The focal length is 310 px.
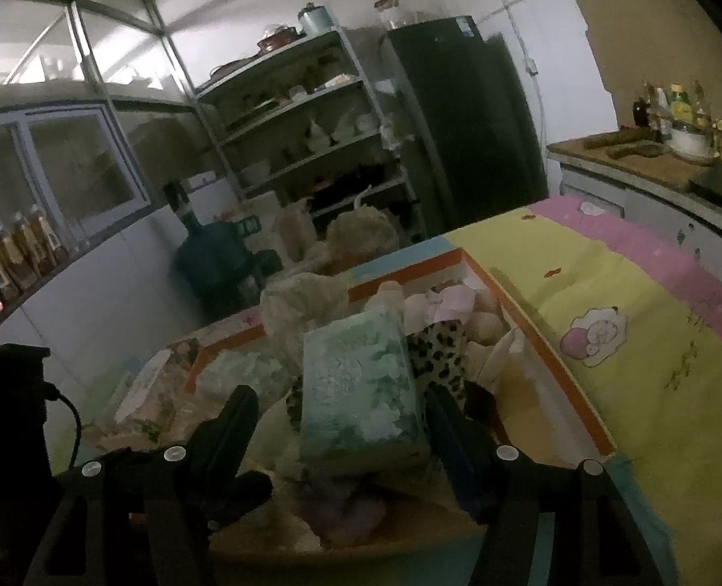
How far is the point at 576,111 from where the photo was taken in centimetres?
112.4

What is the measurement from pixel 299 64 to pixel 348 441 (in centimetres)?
231.7

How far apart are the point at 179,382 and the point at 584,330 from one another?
0.35 meters

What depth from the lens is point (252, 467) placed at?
6.45 inches

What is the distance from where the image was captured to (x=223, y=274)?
3.224 ft

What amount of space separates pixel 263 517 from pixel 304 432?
89 millimetres

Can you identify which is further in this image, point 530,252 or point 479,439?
point 530,252

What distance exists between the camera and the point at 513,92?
143.4 centimetres

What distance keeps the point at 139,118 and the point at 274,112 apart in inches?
31.44

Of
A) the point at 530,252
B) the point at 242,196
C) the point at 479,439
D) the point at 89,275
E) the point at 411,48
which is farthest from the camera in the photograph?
the point at 242,196

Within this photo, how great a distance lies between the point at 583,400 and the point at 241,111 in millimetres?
2343

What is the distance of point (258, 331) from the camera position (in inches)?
12.35

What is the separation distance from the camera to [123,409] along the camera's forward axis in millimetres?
223

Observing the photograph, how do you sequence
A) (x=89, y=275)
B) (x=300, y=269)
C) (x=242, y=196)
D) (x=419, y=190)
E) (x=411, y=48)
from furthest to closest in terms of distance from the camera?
(x=419, y=190) > (x=242, y=196) > (x=411, y=48) > (x=300, y=269) > (x=89, y=275)

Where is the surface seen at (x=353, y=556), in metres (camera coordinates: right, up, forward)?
(-0.002, -0.136, 0.118)

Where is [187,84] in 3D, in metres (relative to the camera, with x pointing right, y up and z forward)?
(-1.212, 1.525, 1.596)

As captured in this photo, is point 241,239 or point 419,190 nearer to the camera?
point 241,239

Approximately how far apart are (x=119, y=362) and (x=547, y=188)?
94.15 inches

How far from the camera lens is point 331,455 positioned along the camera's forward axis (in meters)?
0.11

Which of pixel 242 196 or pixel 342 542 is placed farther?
pixel 242 196

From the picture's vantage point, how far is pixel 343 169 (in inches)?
78.68

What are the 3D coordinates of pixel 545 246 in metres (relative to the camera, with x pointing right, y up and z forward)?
(0.198, 0.052, 0.288)

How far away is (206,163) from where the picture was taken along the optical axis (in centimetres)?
167.6
